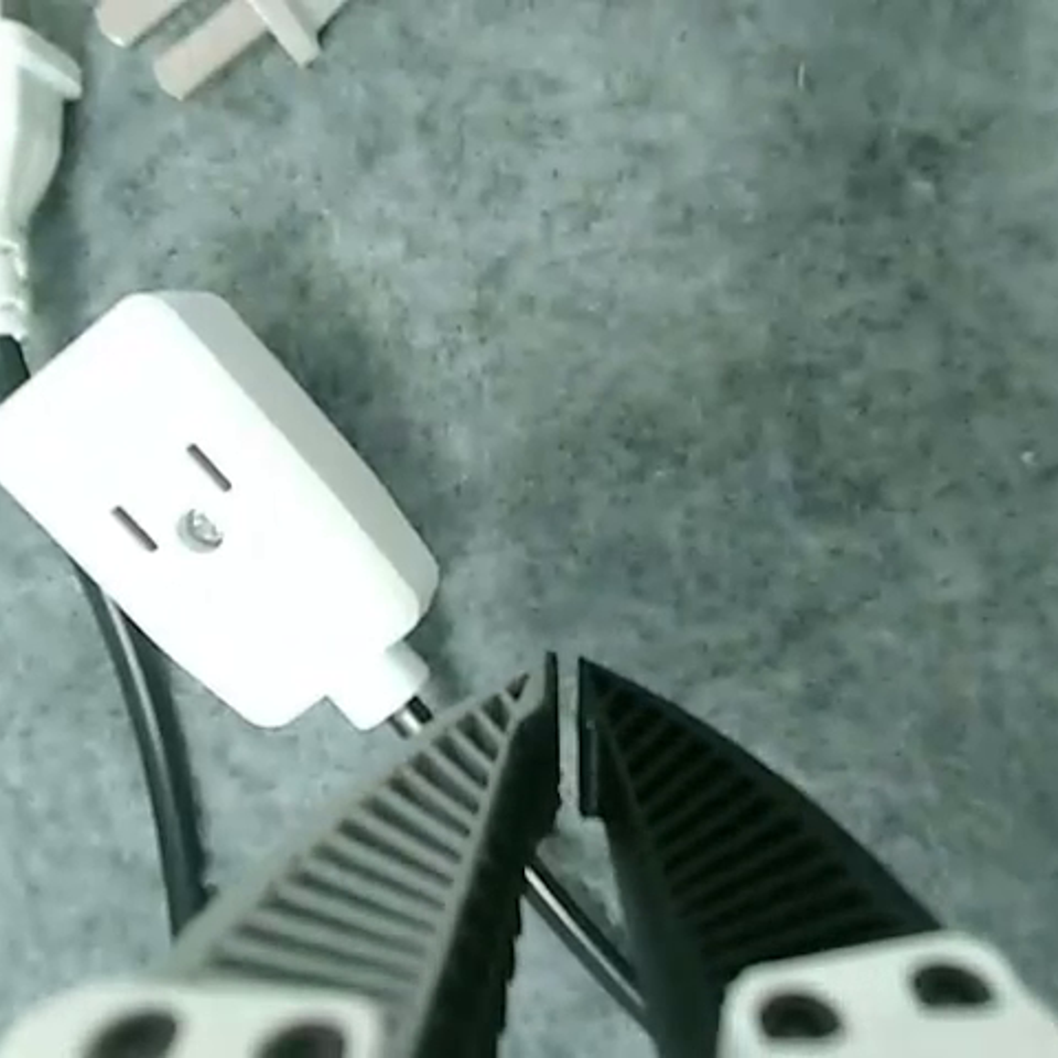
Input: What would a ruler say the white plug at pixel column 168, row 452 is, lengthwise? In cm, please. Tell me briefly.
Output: I'd put the white plug at pixel column 168, row 452 at 5.6cm.
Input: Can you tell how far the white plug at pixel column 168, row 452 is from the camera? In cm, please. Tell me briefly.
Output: Maybe 11.4cm.
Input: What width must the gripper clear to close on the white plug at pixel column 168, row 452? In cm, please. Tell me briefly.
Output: It's about 3.2cm across.
